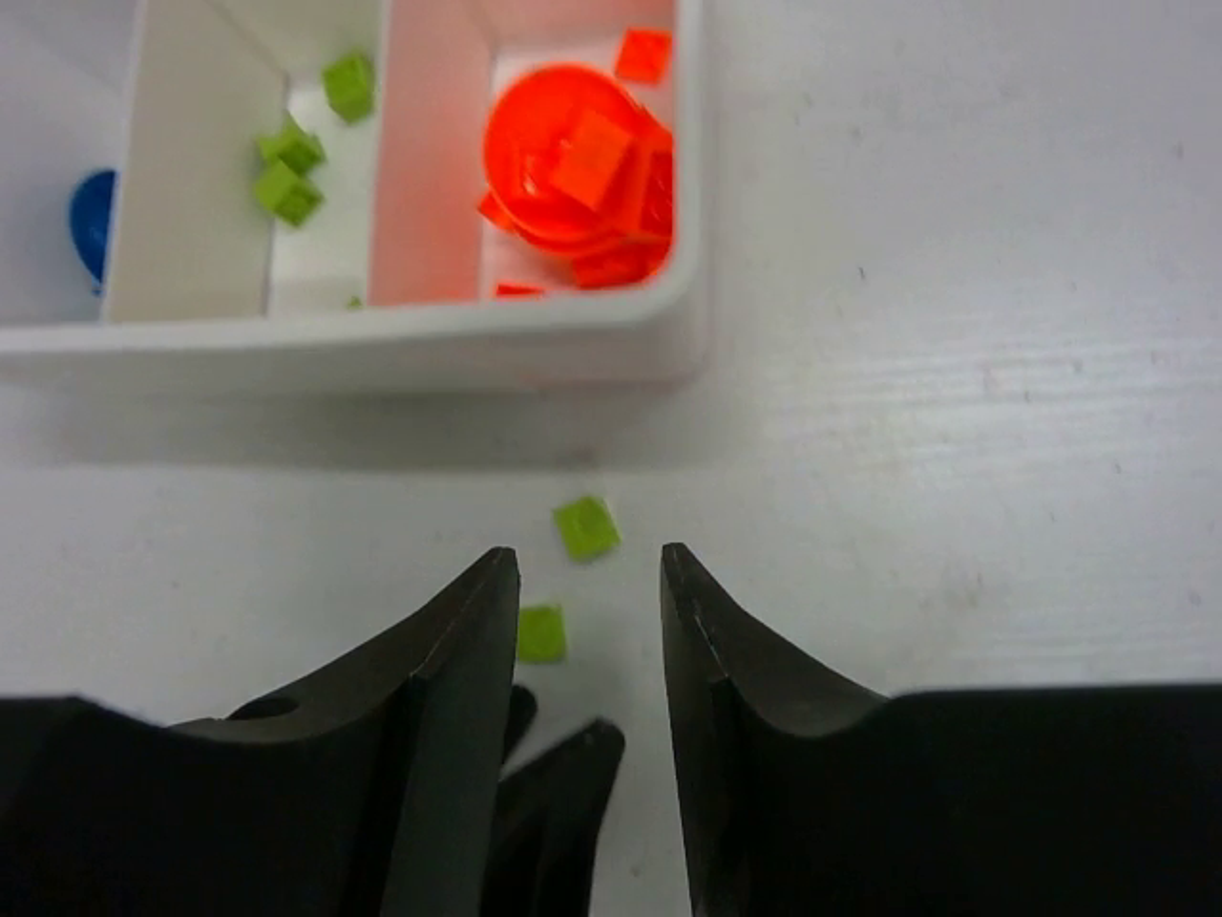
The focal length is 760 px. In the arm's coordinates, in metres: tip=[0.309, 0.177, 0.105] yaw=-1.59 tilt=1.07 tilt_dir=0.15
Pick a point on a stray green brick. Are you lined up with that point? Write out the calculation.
Stray green brick: at (587, 526)
Going straight down, the gripper lands at: (682, 573)
Gap right in the image ~ -0.025 m
Gap up in the image ~ 0.015 m
Image right, in the arm's axes = (cos(yaw), sin(yaw)) = (cos(-1.59), sin(-1.59)) = (-0.019, -1.000)
Image up, in the arm's axes = (-sin(yaw), cos(yaw)) = (1.000, -0.019)
Move = gap right * image right + gap up * image up = -0.025 * (-0.019, -1.000) + 0.015 * (1.000, -0.019) = (0.015, 0.025) m
Target = tip + move = (0.309, 0.177) + (0.015, 0.025) = (0.324, 0.202) m
Length of the move = sqrt(0.015**2 + 0.025**2) = 0.029 m
Lined up (within 0.02 m)? 0.029 >= 0.02, so no
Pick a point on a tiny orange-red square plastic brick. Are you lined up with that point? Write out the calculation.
Tiny orange-red square plastic brick: at (596, 151)
Going straight down, the gripper lands at: (682, 573)
Gap right in the image ~ -0.009 m
Gap up in the image ~ 0.113 m
Image right, in the arm's axes = (cos(yaw), sin(yaw)) = (cos(-1.59), sin(-1.59)) = (-0.019, -1.000)
Image up, in the arm's axes = (-sin(yaw), cos(yaw)) = (1.000, -0.019)
Move = gap right * image right + gap up * image up = -0.009 * (-0.019, -1.000) + 0.113 * (1.000, -0.019) = (0.113, 0.007) m
Target = tip + move = (0.309, 0.177) + (0.113, 0.007) = (0.422, 0.184) m
Length of the move = sqrt(0.113**2 + 0.007**2) = 0.113 m
Lined up (within 0.02 m)? 0.113 >= 0.02, so no
